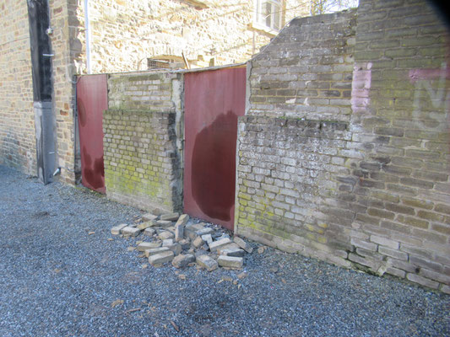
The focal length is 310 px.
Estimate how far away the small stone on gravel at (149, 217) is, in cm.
516.8
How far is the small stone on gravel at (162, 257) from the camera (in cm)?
385.9
